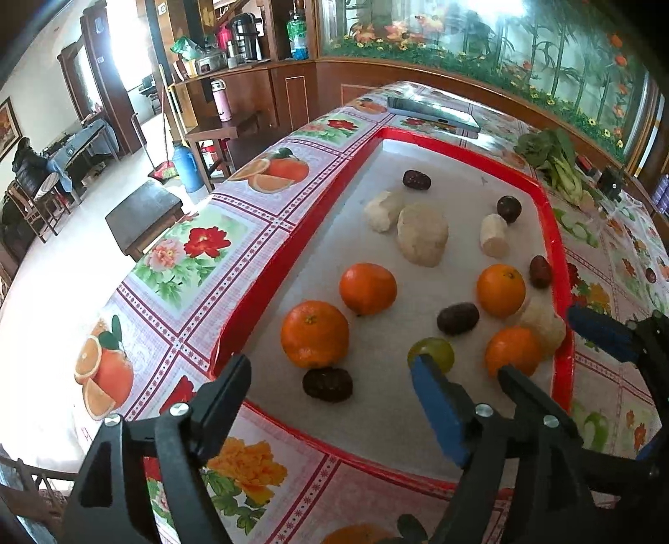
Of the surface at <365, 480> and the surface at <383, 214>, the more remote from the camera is the surface at <383, 214>.
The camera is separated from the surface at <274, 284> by sixteen centimetres.
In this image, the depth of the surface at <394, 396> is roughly thirteen centimetres.
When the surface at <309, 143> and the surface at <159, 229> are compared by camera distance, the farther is the surface at <159, 229>.
